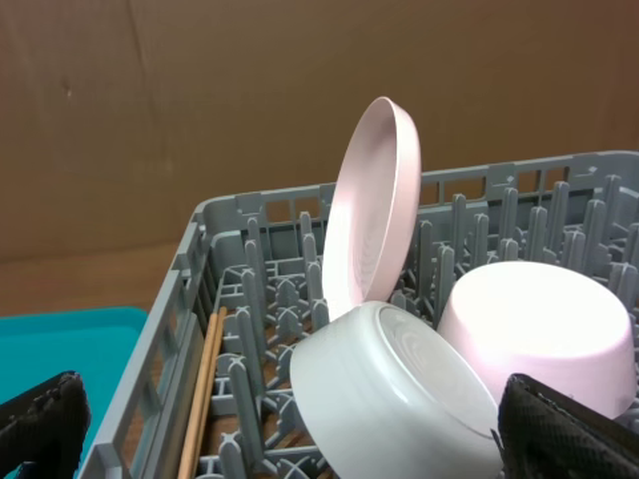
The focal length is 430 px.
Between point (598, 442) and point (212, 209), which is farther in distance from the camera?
point (212, 209)

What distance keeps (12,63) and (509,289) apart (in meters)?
0.59

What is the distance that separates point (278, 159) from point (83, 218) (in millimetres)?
293

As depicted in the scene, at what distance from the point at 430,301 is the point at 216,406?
22.3cm

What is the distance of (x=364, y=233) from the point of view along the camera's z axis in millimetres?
378

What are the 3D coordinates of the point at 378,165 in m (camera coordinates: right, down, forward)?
(0.049, -0.062, 0.368)

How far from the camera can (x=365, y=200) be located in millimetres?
385

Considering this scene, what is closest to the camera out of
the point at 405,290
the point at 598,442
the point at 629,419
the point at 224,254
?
the point at 598,442

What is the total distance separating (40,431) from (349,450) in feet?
0.43

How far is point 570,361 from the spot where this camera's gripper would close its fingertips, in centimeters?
19.3

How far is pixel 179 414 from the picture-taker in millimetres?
276

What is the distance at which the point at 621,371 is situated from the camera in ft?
0.78

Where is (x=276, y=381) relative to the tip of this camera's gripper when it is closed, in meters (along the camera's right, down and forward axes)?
(-0.027, 0.075, 0.237)

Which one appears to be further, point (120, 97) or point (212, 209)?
point (120, 97)

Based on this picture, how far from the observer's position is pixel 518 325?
25.4cm

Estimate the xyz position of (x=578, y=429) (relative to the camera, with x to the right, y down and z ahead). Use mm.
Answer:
(42, 31, 73)

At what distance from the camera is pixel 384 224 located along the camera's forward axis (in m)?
0.33

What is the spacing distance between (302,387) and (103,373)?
0.834ft

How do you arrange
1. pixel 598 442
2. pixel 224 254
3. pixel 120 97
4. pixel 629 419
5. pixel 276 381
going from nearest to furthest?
pixel 598 442
pixel 629 419
pixel 276 381
pixel 224 254
pixel 120 97

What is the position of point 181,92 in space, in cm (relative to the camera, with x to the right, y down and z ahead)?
(-17.2, -18.4, 52.7)

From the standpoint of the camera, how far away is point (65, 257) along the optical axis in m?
0.60

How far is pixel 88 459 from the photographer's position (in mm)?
179

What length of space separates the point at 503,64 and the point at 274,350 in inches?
17.32

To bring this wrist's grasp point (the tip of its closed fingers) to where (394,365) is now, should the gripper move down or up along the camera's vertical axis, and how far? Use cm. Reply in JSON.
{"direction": "down", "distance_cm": 2.0}

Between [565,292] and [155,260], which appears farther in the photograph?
[155,260]

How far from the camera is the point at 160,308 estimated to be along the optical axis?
28.3 centimetres

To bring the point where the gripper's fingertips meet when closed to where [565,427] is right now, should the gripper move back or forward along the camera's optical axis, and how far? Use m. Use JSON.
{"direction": "back", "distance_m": 0.019}
